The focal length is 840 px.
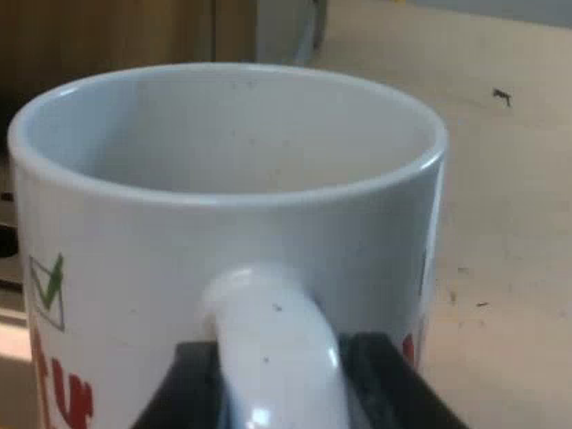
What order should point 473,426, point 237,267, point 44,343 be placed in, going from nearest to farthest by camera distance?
point 237,267, point 44,343, point 473,426

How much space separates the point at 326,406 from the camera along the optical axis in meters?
0.10

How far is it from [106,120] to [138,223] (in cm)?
6.1

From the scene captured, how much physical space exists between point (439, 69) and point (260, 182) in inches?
16.16

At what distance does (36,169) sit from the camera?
5.36 inches

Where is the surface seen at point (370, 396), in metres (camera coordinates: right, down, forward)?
(0.009, 0.020, 0.092)

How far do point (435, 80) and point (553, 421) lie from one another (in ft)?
0.88

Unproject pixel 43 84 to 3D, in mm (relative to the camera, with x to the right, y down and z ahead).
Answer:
(-107, -57, 370)

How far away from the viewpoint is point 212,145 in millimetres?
194

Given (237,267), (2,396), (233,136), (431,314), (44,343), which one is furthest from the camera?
(431,314)

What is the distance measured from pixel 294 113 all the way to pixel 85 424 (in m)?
0.08

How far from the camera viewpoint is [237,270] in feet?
0.41

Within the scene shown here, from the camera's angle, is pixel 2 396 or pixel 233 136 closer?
pixel 233 136

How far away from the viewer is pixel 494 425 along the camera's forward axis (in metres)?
0.36

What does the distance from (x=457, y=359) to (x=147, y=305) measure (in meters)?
0.28

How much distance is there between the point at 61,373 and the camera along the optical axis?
0.475 ft

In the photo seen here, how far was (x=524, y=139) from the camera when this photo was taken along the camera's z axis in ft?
1.72

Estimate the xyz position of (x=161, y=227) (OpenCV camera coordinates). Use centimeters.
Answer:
(-1.8, 0.2, 12.4)

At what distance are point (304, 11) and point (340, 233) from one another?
0.38 metres

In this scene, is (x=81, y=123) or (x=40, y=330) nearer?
(x=40, y=330)

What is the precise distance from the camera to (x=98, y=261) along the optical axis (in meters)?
0.13

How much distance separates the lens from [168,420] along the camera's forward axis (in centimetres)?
8.7

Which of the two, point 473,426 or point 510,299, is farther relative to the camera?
point 510,299
